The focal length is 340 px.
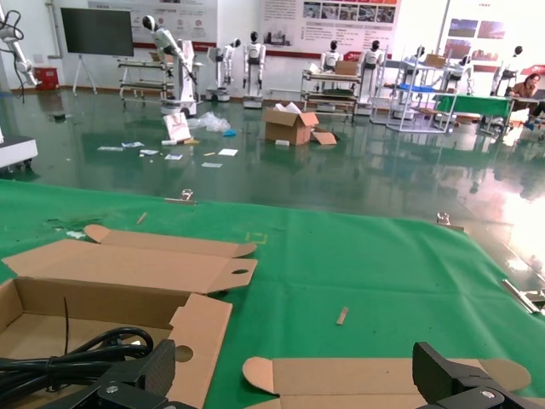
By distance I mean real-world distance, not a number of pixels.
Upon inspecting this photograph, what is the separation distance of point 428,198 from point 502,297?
2.803 meters

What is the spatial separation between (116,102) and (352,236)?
240.09 inches

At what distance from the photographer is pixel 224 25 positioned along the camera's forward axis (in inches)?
241.72

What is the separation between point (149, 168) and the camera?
3.212 meters

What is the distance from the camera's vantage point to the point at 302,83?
6.151 metres

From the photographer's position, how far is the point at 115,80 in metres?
6.172

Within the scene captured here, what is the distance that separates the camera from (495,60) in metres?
5.124

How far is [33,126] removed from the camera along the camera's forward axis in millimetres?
4113

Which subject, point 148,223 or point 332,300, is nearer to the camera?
point 332,300

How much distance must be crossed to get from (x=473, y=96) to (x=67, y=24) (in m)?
6.760

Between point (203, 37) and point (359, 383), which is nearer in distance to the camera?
point (359, 383)

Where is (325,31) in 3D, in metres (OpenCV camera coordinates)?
(0.920, -3.127, 5.932)

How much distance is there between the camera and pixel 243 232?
649 millimetres

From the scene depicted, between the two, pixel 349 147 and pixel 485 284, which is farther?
pixel 349 147

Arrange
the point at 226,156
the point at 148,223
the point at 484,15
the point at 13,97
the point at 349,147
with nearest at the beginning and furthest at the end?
the point at 148,223, the point at 226,156, the point at 349,147, the point at 484,15, the point at 13,97

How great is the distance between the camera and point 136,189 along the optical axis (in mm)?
2767

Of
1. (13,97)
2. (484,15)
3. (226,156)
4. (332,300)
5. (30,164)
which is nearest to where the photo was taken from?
(332,300)

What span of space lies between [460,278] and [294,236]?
0.292m

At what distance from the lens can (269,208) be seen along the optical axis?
2.490ft

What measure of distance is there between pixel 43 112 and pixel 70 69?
1.818m

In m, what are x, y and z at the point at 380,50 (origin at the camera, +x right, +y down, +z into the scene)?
(1.811, -2.668, 5.667)

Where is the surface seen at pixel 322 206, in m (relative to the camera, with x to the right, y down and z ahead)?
(0.400, -0.001, 2.793)

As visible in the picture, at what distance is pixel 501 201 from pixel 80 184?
3749mm
